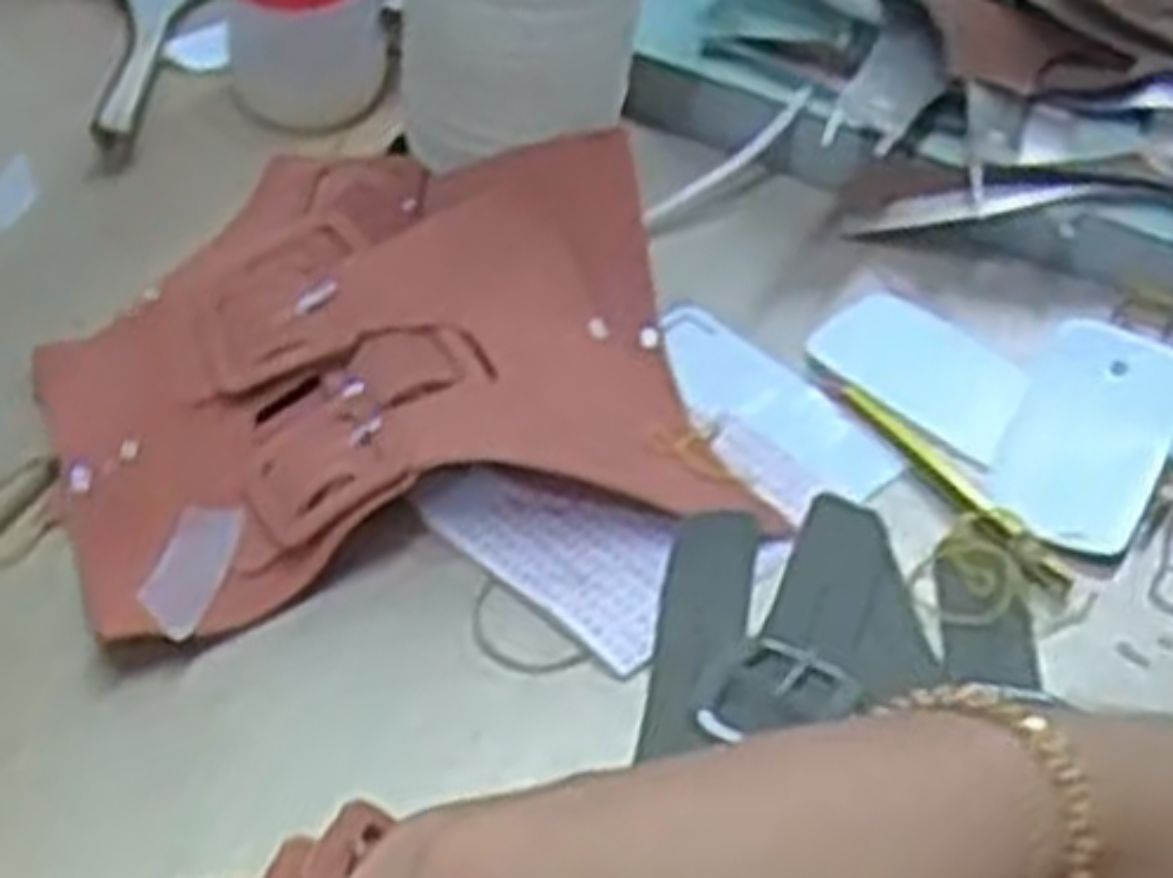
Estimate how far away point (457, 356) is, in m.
0.644
